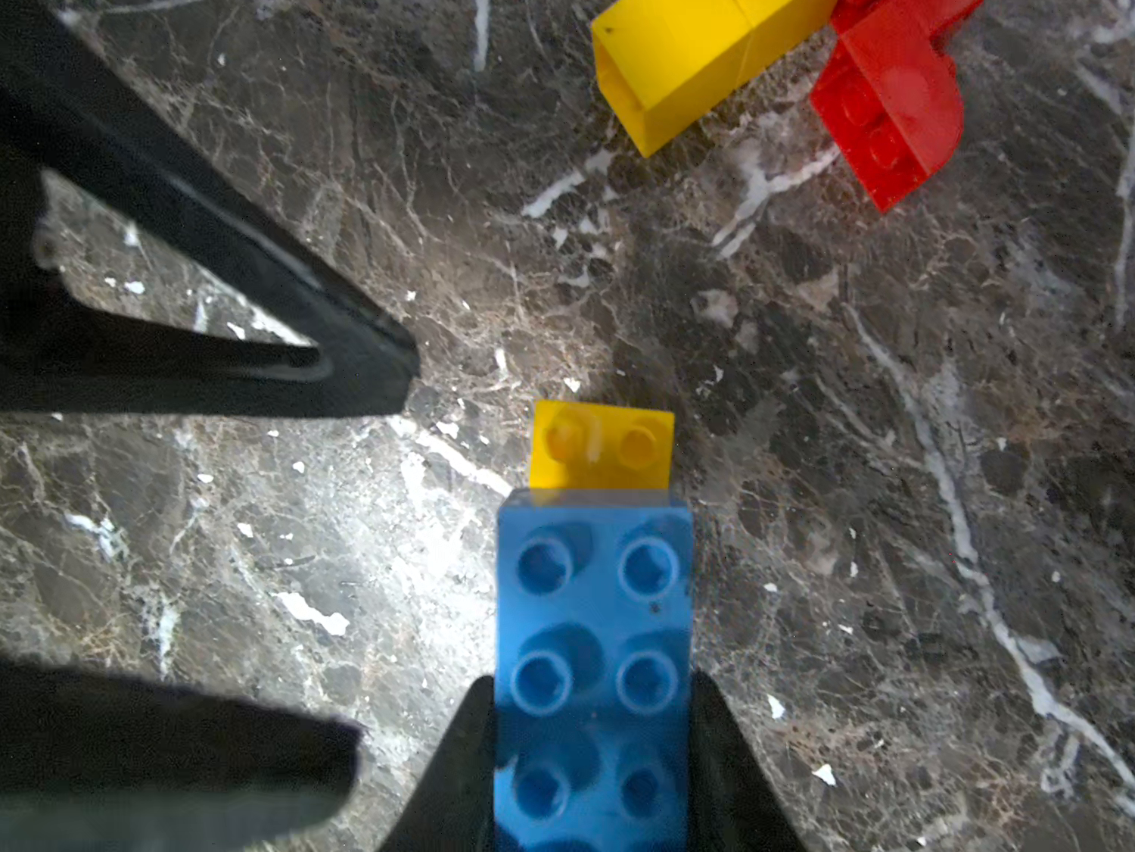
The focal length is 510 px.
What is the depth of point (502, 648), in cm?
8.0
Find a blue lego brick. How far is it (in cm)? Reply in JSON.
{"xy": [592, 569], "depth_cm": 8.0}
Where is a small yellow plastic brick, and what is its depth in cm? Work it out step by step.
Pixel: (598, 446)
Endpoints: (532, 443), (670, 454)
Apparent size = sqrt((670 - 532)**2 + (454 - 443)**2) = 138 px
Actual size ~ 3.1 cm
Distance = focal length * actual size / apparent size = 510 * 3.1 / 138 = 11.5 cm
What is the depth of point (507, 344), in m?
0.195
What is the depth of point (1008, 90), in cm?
17.4
